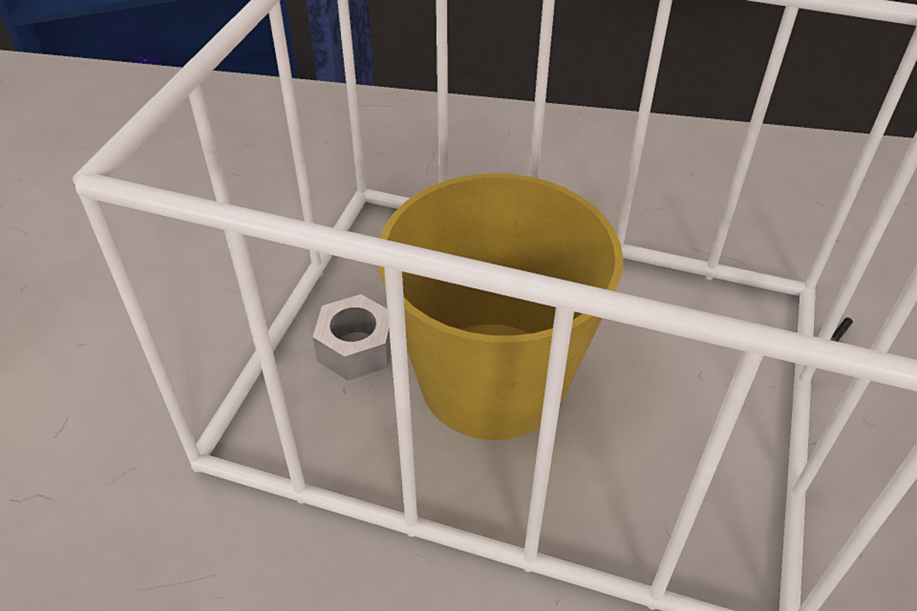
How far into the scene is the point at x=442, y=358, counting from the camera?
30.6 centimetres

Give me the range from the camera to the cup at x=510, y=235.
36.2 centimetres

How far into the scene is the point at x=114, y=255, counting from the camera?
25.4 centimetres

